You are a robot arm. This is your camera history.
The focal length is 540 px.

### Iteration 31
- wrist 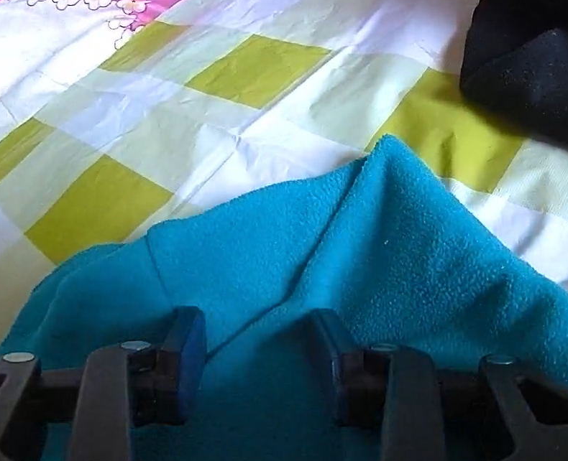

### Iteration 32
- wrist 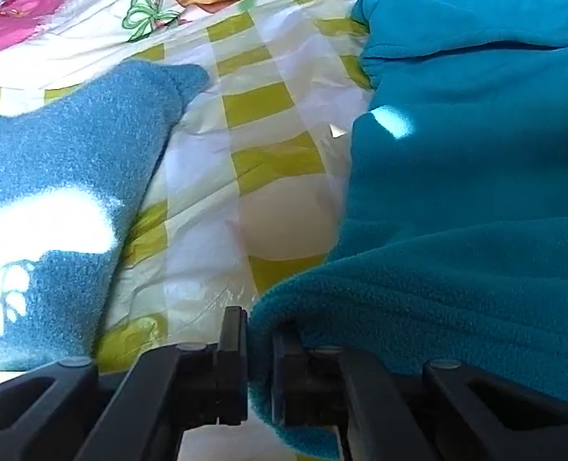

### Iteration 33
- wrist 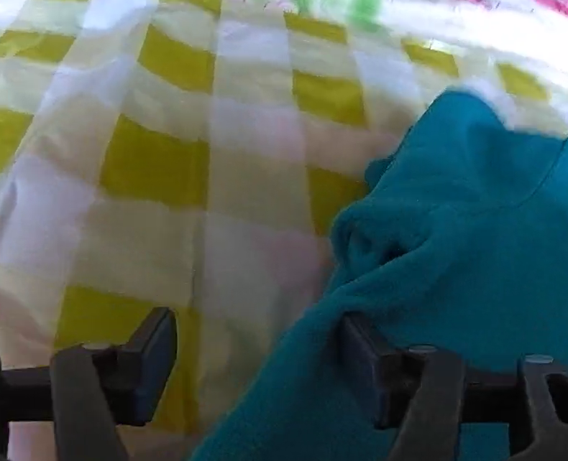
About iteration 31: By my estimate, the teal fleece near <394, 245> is 14.8 cm from the camera.
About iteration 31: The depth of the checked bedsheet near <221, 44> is 28.4 cm.
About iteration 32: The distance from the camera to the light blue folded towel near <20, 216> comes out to 29.1 cm.
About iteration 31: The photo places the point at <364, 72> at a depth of 22.4 cm.
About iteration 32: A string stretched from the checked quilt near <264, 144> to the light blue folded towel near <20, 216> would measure 16.9 cm.
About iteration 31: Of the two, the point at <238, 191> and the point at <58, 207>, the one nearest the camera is the point at <238, 191>.
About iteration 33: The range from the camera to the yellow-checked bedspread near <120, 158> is 24.9 cm.
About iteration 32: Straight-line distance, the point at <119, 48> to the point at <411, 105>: 45.8 cm.
